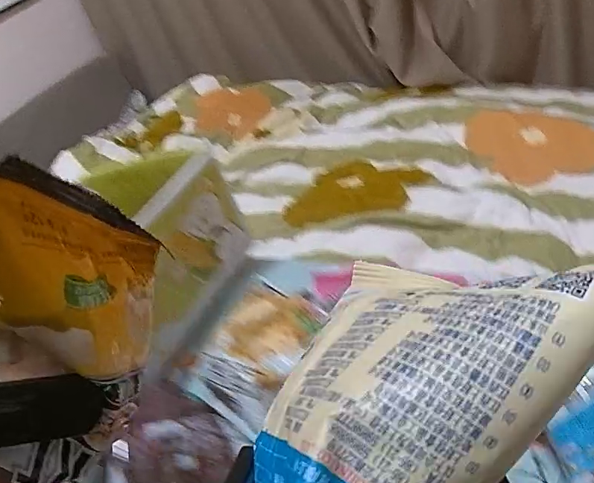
depth reading for pixel (x=251, y=61): 1561 mm
pixel (x=341, y=330) depth estimate: 104 mm
est. distance pixel (x=341, y=330) to pixel (x=566, y=317): 52 mm
far object pixel (x=500, y=240) vs pixel (x=214, y=174): pixel (x=500, y=240)
pixel (x=26, y=62) vs pixel (x=566, y=317) depth delta: 1324 mm
pixel (x=182, y=284) depth: 394 mm
